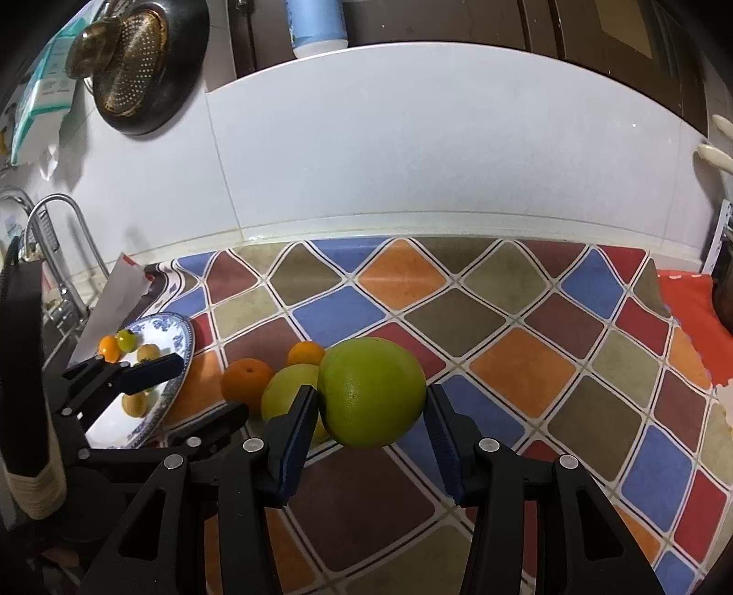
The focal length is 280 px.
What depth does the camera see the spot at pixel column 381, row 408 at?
3.8 inches from the camera.
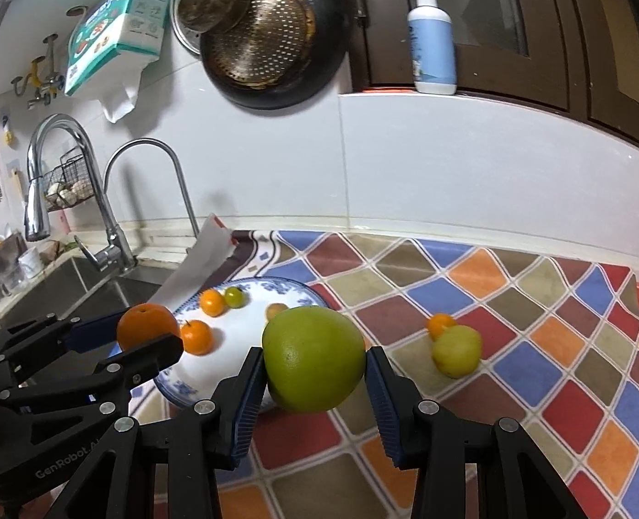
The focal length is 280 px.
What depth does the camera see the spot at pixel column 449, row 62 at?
10.9 inches from the camera.
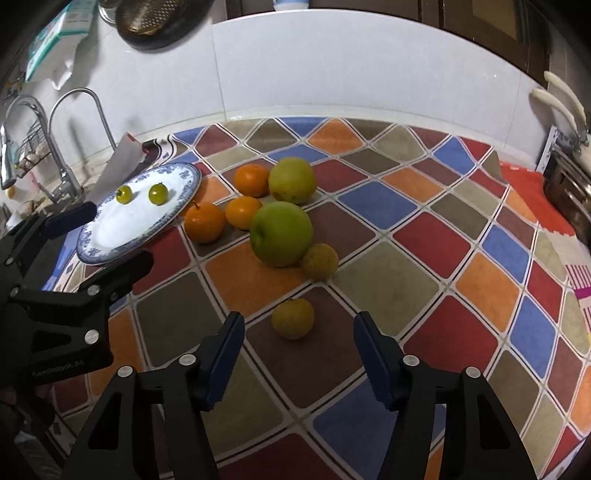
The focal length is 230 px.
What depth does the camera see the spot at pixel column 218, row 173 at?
11.9 inches from the camera.
